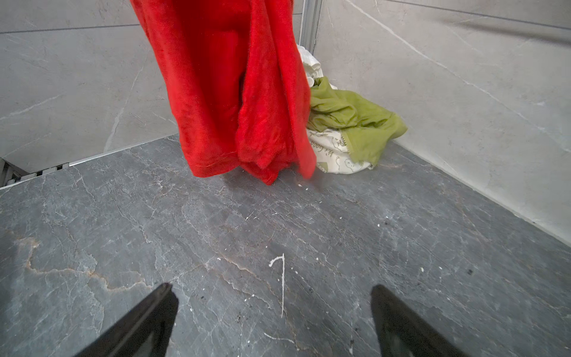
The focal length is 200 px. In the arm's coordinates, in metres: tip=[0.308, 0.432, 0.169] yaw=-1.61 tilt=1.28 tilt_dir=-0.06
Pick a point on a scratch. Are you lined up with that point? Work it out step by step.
Scratch: at (282, 257)
Where the gripper would land if lowered straight down: (261, 350)
Offset right in the image ≈ 0.025 m
Offset up in the image ≈ 0.092 m
Image right, in the arm's axes = (cos(yaw), sin(yaw)) = (cos(-1.61), sin(-1.61)) = (-0.039, -0.999)
Image up, in the arm's axes = (-sin(yaw), cos(yaw)) = (0.999, -0.039)
Move = offset right · image right + offset up · image up = 0.025 · (-0.039, -0.999) + 0.092 · (0.999, -0.039) = (0.091, -0.029) m
Target = tip + move = (0.308, 0.432) + (0.091, -0.029) = (0.399, 0.403) m
Distance to move = √(0.091² + (-0.029)²) = 0.096 m
Lined up (within 0.02 m)? 0.096 ≥ 0.02, so no
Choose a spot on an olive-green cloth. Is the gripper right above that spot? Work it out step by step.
Olive-green cloth: at (375, 130)
Where the gripper would land if lowered straight down: (261, 350)
Offset right in the image ≈ 0.184 m
Offset up in the image ≈ 0.262 m
Image right, in the arm's axes = (cos(yaw), sin(yaw)) = (cos(-1.61), sin(-1.61)) = (-0.039, -0.999)
Image up, in the arm's axes = (-sin(yaw), cos(yaw)) = (0.999, -0.039)
Move = offset right · image right + offset up · image up = 0.184 · (-0.039, -0.999) + 0.262 · (0.999, -0.039) = (0.255, -0.194) m
Target = tip + move = (0.308, 0.432) + (0.255, -0.194) = (0.563, 0.238) m
Distance to move = √(0.255² + (-0.194)²) = 0.320 m
Lined up (within 0.02 m)? 0.320 ≥ 0.02, so no
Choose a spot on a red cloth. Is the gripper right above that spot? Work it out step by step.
Red cloth: at (242, 123)
Where the gripper would land if lowered straight down: (261, 350)
Offset right in the image ≈ -0.031 m
Offset up in the image ≈ 0.172 m
Image right, in the arm's axes = (cos(yaw), sin(yaw)) = (cos(-1.61), sin(-1.61)) = (-0.039, -0.999)
Image up, in the arm's axes = (-sin(yaw), cos(yaw)) = (0.999, -0.039)
Move = offset right · image right + offset up · image up = -0.031 · (-0.039, -0.999) + 0.172 · (0.999, -0.039) = (0.173, 0.024) m
Target = tip + move = (0.308, 0.432) + (0.173, 0.024) = (0.481, 0.456) m
Distance to move = √(0.173² + 0.024²) = 0.175 m
Lined up (within 0.02 m)? 0.175 ≥ 0.02, so no
